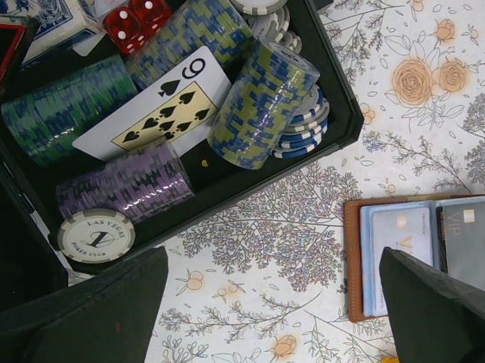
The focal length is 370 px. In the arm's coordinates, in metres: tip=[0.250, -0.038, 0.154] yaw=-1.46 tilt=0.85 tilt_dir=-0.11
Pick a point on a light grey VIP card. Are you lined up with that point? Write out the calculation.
Light grey VIP card: pixel (402, 230)
Going straight down, the gripper lands at: (232, 225)
Gap right in the image ≈ 0.144 m
Gap up in the image ≈ -0.005 m
Image right, in the arm's axes = (cos(yaw), sin(yaw)) = (cos(-1.46), sin(-1.46)) = (0.111, -0.994)
Image up, in the arm's axes = (-sin(yaw), cos(yaw)) = (0.994, 0.111)
Move = gap right × image right + gap up × image up = 0.144 × (0.111, -0.994) + (-0.005) × (0.994, 0.111) = (0.011, -0.144) m
Goal = tip + move = (0.250, -0.038) + (0.011, -0.144) = (0.261, -0.182) m
Distance to move = √(0.011² + (-0.144)²) = 0.144 m
Lined up (within 0.02 m)? 0.144 ≥ 0.02, so no
